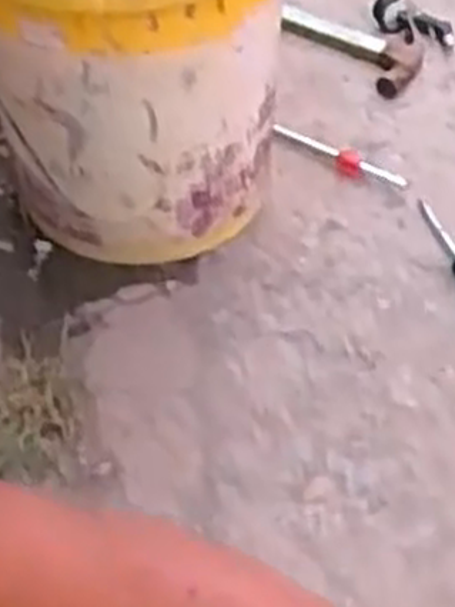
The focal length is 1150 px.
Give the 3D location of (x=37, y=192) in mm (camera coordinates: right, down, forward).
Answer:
(-191, -112, 1171)

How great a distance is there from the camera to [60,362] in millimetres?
1066

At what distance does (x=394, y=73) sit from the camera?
1408mm

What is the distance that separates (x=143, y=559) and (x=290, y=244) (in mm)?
922

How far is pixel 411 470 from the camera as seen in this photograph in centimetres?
104.2

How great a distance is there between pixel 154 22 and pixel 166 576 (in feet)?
2.289

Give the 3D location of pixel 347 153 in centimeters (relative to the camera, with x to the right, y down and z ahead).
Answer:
(13.7, -17.1, 130.7)

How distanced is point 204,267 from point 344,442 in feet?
0.848

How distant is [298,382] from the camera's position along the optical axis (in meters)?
1.090

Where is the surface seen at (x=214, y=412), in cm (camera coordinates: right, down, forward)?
(-1.2, 10.1, 106.3)

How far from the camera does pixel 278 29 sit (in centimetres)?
147.0

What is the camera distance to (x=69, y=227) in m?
1.176

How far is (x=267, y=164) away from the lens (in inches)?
49.32

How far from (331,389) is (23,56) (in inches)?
16.17

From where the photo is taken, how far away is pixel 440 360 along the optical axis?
43.34 inches

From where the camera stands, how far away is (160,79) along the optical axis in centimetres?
98.7

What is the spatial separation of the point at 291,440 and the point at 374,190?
36.4cm
